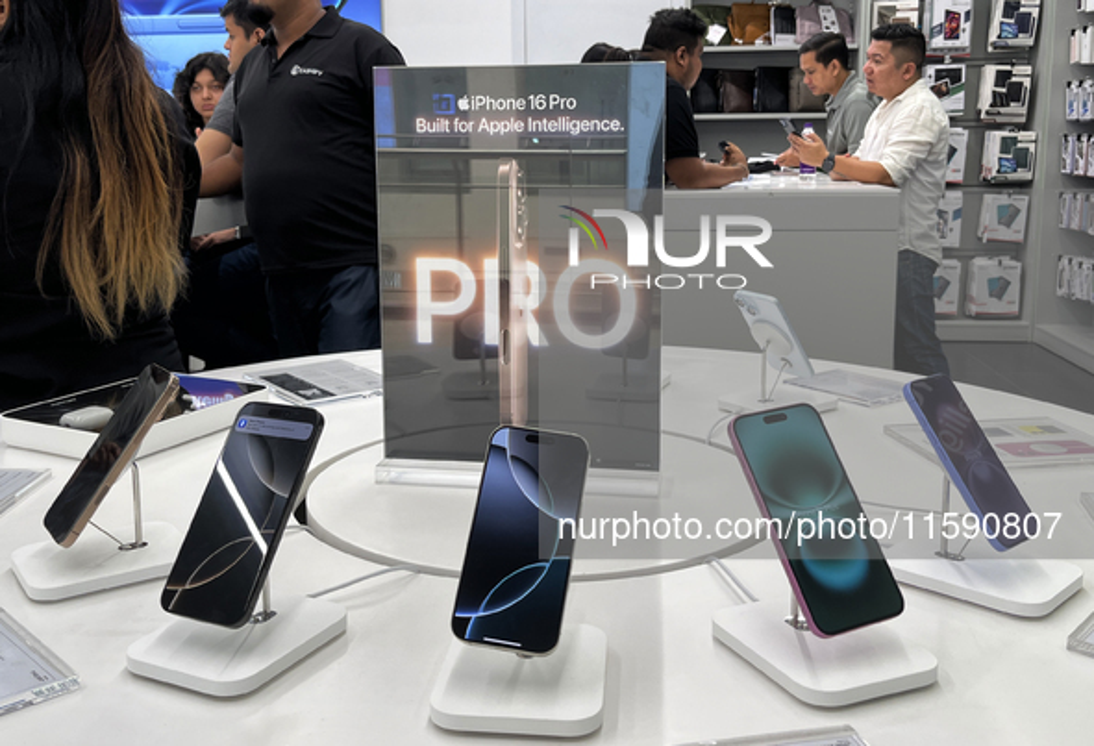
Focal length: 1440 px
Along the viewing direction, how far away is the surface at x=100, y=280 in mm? 1386
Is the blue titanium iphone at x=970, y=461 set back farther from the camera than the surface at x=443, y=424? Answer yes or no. no
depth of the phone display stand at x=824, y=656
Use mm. 875
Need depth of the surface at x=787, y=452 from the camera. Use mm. 923
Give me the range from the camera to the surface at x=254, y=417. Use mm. 954
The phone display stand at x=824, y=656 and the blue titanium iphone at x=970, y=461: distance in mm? 198
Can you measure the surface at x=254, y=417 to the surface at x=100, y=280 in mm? 506
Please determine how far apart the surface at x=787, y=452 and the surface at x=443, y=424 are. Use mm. 377
